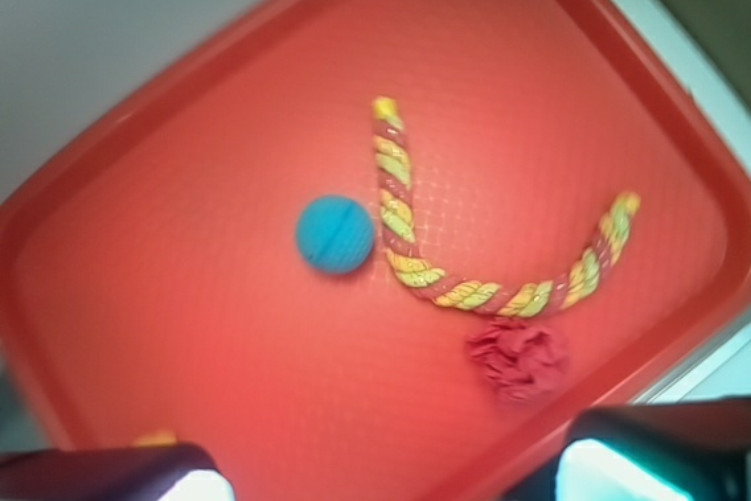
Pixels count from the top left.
To push the red tray seen at (163, 308) out of the shot without it ever being centred, should the camera turn right or left? Answer: right
The red cloth seen at (524, 361) sits toward which compass direction, east or west, if this photo was taken with the camera level and looking north? Answer: east
